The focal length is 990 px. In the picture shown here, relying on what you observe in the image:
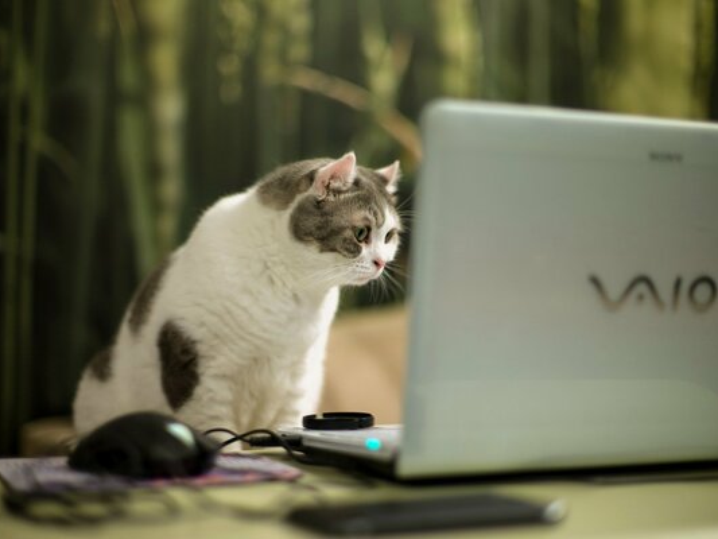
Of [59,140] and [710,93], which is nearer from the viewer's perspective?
[59,140]

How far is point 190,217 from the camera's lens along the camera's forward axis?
2633 mm

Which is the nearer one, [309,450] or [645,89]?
[309,450]

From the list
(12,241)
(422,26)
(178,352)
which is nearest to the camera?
(178,352)

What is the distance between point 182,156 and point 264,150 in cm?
22

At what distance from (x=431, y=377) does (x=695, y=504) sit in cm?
24

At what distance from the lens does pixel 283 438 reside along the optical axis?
3.57 feet

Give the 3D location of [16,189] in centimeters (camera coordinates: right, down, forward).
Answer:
(-84, -20, 243)

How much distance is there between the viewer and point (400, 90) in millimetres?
2870

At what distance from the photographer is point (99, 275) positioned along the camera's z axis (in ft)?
8.32

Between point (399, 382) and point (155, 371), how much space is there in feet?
3.51

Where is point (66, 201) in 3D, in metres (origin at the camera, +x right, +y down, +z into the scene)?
(-0.73, -0.17, 2.48)

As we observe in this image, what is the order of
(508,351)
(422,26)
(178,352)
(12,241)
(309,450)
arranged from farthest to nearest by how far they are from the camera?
(422,26)
(12,241)
(178,352)
(309,450)
(508,351)

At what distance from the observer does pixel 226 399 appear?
57.2 inches

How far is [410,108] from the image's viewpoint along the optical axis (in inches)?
114

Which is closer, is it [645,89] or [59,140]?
[59,140]

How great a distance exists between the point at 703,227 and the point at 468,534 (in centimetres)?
40

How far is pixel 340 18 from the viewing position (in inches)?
110

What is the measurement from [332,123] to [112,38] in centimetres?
63

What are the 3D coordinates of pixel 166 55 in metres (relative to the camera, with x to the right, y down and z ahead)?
(-0.50, -0.55, 2.57)

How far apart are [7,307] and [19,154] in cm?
38

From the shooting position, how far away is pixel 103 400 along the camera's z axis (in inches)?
64.5

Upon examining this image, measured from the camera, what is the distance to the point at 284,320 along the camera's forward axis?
58.8 inches
